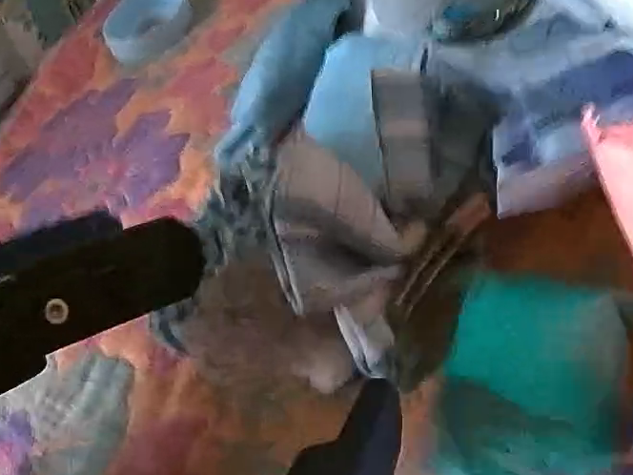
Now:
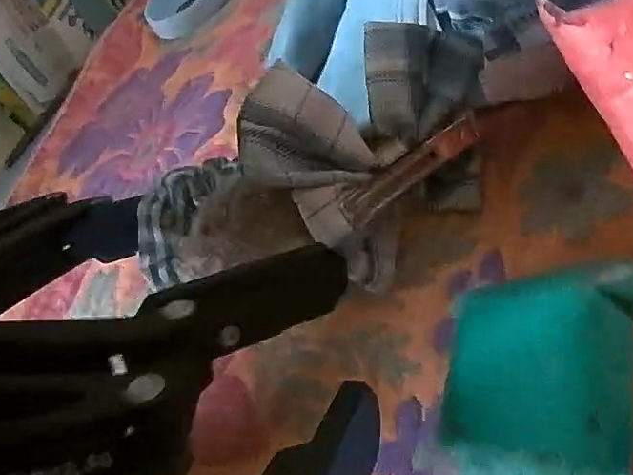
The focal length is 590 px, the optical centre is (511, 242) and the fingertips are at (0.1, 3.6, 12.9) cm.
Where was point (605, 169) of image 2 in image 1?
[611, 281]
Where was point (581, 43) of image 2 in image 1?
[625, 167]
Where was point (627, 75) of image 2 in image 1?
out of view
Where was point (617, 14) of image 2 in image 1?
out of view
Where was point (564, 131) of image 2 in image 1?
[565, 228]
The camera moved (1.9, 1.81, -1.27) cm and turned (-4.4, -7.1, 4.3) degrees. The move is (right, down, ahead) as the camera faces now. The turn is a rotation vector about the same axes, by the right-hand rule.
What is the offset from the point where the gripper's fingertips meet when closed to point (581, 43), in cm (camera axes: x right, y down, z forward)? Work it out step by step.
Same point in image 1: (625, 167)
Lens distortion: small
Corrected for the turn = (625, 167) rotated by (4.4, 7.1, -4.3) degrees = (697, 106)
Shift in x = 697 - 581 = 116 px
Pixels from centre = 697 - 511 = 186 px
Depth = (focal length * move right - pixels from centre * move ahead) / shift = (590 * 1.9 - 186 * (-1.27)) / 116 = (1121 - (-236.22)) / 116 = 1357.22 / 116 = 11.7 cm
Right of the camera: about 1.5 cm
Down from the camera: about -4.1 cm
Offset = (right, down, depth) - fingertips = (1.5, -4.1, 11.7) - (0.1, 3.6, 12.9) = (1.4, -7.7, -1.2) cm
If I closed now, would that point be between the fingertips? no
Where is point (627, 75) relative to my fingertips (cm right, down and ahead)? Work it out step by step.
Same point in image 1: out of view, so can't triangulate
Depth: about 11.9 cm
Right of the camera = (x - centre x) * depth / focal length = (627 - 511) * 11.9 / 590 = 2.3 cm
Down from the camera = (y - centre y) * depth / focal length = (75 - 242) * 11.9 / 590 = -3.4 cm
Offset = (right, down, depth) - fingertips = (2.3, -3.4, 11.9) - (0.1, 3.6, 12.9) = (2.2, -7.0, -1.0) cm
If I closed now, would that point be between the fingertips? no
